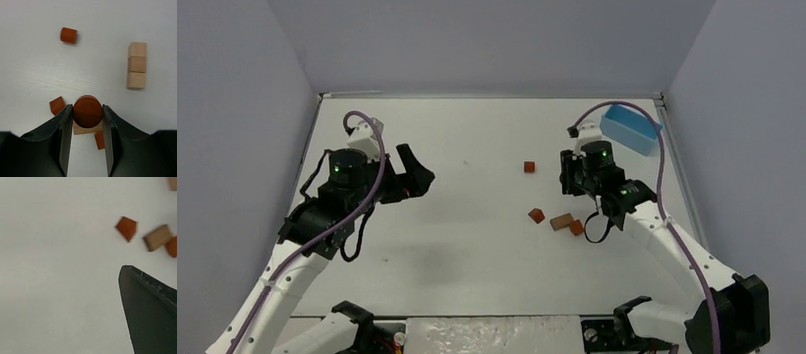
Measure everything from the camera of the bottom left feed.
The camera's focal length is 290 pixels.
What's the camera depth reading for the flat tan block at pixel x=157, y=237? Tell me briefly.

Roughly 51.4 centimeters.

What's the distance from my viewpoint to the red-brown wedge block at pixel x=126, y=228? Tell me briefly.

It's roughly 49.3 centimeters from the lens.

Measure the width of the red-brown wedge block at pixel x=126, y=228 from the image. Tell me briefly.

My estimate is 3.4 centimeters.

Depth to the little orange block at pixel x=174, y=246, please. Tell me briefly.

Somewhere near 52.7 centimeters.

